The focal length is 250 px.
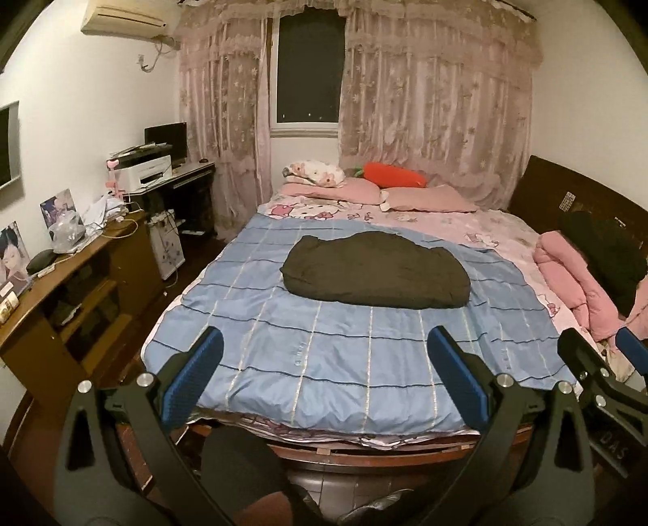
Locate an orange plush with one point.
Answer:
(395, 175)

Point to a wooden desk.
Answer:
[77, 291]

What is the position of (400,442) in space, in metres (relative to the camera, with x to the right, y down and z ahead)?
(0.185, 0.448, 0.460)

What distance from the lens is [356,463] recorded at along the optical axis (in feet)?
1.622

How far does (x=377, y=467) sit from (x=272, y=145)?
210.7 cm

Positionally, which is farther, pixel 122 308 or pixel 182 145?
pixel 182 145

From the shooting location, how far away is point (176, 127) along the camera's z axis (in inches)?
65.52

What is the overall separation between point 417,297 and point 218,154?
189.1cm

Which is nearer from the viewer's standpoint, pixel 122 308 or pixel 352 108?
pixel 122 308

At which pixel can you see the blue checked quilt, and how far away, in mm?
(348, 352), 586 mm

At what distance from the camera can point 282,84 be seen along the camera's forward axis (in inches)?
65.62

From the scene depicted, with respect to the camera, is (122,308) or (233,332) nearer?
(233,332)

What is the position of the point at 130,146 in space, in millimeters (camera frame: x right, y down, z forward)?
(-1470, -841, 1323)

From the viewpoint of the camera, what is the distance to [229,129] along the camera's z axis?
169.6 centimetres

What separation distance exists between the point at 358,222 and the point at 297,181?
0.615 meters

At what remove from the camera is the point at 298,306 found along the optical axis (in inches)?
28.34

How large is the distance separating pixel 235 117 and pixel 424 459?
7.358ft

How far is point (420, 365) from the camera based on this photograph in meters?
0.540

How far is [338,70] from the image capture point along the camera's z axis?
1539 mm

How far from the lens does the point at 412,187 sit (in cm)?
171.0

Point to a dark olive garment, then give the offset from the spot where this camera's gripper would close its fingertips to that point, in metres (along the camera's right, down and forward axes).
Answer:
(377, 273), offset (0.165, 0.016, 0.632)
